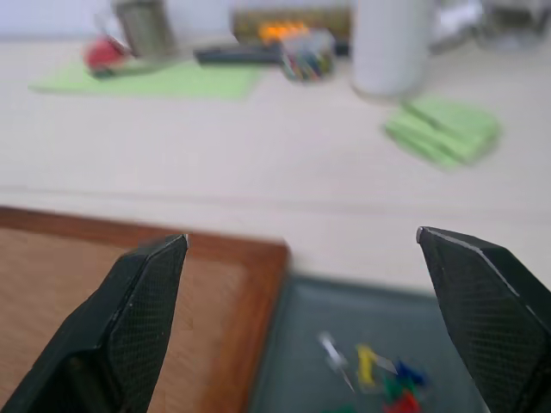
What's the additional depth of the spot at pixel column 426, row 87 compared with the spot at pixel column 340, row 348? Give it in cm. 19.9
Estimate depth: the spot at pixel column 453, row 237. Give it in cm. 8.4
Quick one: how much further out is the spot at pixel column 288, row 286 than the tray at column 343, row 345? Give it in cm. 2.4
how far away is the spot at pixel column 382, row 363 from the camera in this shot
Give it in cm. 15.0
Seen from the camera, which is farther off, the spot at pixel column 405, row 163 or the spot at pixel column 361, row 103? spot at pixel column 361, row 103
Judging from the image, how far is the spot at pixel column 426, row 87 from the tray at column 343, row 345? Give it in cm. 30.6
